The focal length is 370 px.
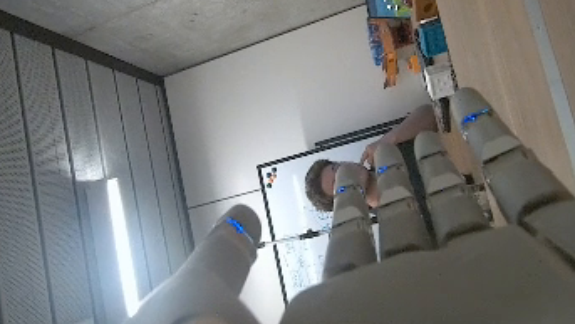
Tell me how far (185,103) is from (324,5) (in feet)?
3.653

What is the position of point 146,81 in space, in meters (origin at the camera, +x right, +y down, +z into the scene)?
(-0.915, -0.484, 2.467)

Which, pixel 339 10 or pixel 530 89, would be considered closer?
pixel 530 89

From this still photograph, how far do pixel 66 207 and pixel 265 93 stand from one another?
125.9cm

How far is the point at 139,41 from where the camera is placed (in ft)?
6.985

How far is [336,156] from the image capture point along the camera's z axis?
1999mm

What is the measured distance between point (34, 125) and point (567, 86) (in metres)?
1.908

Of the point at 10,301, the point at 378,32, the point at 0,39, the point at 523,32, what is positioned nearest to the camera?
the point at 523,32

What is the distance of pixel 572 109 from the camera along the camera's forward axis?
0.217 metres

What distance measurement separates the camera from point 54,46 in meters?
1.846

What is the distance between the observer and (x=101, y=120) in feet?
6.648

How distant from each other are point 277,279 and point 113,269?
94.1 centimetres

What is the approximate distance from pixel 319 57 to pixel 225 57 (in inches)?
25.73

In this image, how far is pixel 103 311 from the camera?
1750 mm

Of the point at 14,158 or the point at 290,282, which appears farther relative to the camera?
the point at 290,282

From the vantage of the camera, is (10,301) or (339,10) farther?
(339,10)

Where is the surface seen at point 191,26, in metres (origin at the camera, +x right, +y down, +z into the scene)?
(-0.528, -0.697, 2.091)

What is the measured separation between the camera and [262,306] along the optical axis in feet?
7.573

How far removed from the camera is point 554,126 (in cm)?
24.6

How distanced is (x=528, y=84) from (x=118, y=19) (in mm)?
1989

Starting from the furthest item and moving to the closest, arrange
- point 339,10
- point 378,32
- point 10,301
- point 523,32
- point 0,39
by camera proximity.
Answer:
point 339,10 → point 378,32 → point 0,39 → point 10,301 → point 523,32

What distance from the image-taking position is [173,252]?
230.7cm

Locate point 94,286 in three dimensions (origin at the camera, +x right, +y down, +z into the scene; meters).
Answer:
(-0.874, 0.520, 1.738)
